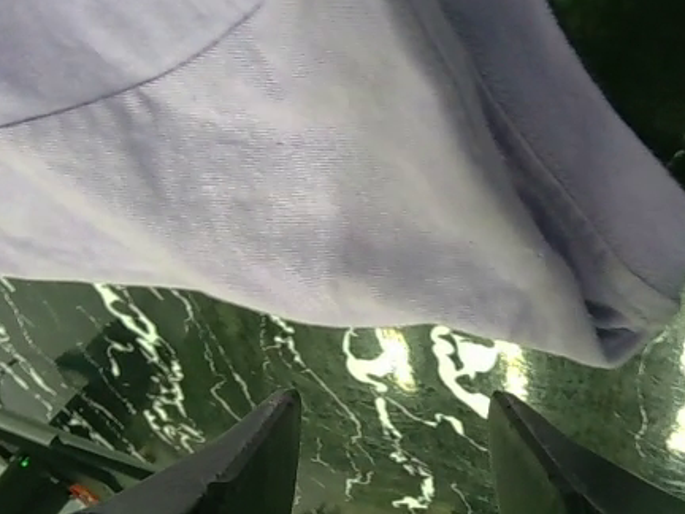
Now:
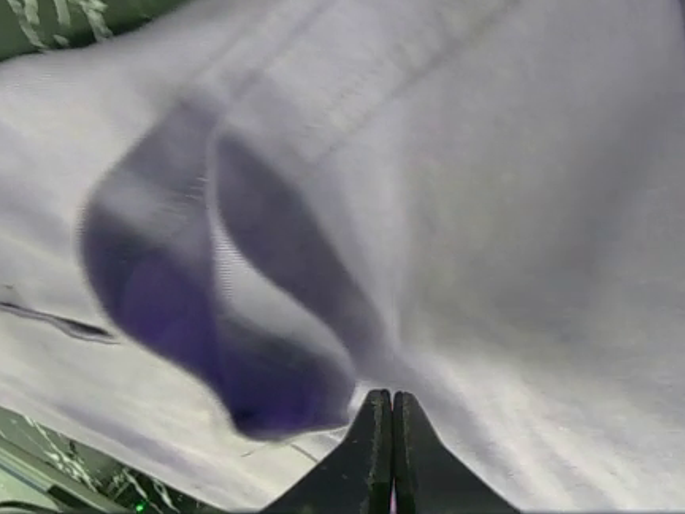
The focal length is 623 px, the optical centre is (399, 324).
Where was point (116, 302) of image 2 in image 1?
out of view
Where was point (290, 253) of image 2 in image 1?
out of view
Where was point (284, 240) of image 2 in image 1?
out of view
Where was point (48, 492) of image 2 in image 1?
out of view
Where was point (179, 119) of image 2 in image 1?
out of view
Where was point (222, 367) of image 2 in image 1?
out of view
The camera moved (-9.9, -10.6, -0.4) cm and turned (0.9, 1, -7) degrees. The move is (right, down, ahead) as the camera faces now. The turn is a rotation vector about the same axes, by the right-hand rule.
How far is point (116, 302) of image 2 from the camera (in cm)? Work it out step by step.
Match in image 1: out of view, so can't triangulate
Depth by eye ≈ 15.9 cm
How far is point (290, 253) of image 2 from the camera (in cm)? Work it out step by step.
Match in image 1: out of view, so can't triangulate
Depth by eye ≈ 15.3 cm
